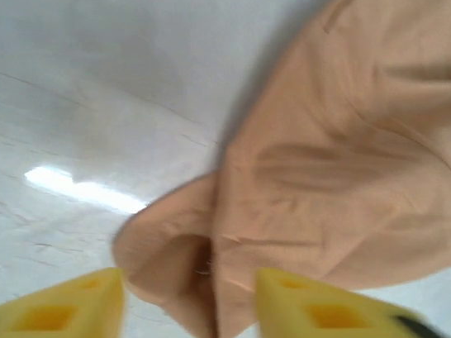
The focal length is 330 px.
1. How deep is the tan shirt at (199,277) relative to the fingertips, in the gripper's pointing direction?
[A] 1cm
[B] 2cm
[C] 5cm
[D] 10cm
[C]
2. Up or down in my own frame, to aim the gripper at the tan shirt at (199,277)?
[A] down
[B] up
[A]
